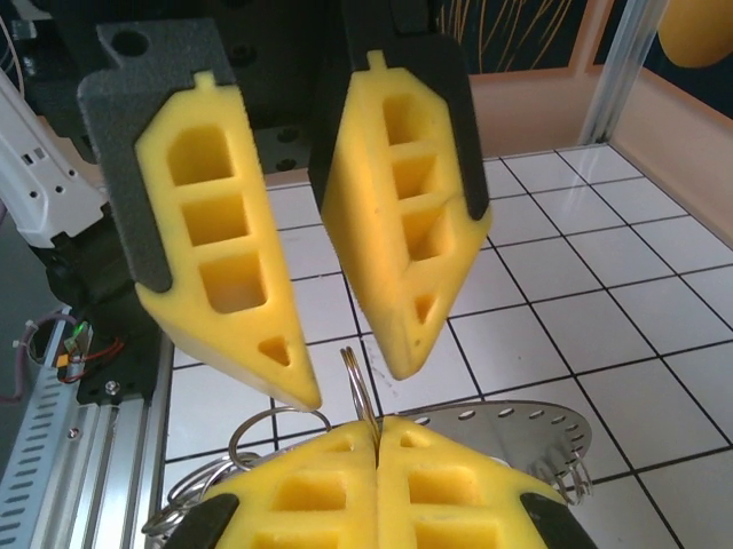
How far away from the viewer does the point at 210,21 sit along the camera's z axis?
0.273ft

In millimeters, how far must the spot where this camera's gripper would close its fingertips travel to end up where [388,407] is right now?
353

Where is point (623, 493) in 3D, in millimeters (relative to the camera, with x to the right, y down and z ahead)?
(217, 180, 377)

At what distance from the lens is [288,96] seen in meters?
0.118

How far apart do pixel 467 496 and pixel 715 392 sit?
50.1 centimetres

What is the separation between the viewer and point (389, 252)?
91 millimetres

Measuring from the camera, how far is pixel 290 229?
623 mm

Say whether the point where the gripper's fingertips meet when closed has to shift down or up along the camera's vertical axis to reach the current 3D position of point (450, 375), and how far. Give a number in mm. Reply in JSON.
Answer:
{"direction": "down", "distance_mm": 63}

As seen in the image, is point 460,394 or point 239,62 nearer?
point 239,62

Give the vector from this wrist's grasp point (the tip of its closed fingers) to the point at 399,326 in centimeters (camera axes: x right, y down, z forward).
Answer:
(0.5, -2.5, 0.0)

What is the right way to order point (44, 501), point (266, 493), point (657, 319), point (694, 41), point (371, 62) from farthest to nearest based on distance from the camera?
1. point (694, 41)
2. point (657, 319)
3. point (44, 501)
4. point (371, 62)
5. point (266, 493)

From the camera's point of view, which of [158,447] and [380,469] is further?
[158,447]

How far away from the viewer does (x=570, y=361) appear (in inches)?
18.46

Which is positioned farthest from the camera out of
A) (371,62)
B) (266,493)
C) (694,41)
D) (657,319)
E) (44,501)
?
(694,41)

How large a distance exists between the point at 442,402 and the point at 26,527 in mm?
366

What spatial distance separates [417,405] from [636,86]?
67.5 cm

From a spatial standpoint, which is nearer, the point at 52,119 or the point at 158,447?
the point at 52,119

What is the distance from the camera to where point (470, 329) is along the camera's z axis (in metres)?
0.499

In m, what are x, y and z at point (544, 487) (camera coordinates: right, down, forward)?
(0.025, 0.030, 0.064)

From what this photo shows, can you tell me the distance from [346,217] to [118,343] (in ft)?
1.461

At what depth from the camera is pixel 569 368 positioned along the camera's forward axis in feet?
1.521

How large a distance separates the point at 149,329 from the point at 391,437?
47.1cm

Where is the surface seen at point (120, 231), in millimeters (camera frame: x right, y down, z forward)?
(-41, -8, 76)

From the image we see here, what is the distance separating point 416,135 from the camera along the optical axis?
99 mm

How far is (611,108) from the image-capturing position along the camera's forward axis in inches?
31.11

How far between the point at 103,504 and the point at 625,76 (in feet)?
3.018

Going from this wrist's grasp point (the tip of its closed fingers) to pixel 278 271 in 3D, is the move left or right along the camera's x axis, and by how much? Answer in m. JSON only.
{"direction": "left", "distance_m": 0.018}
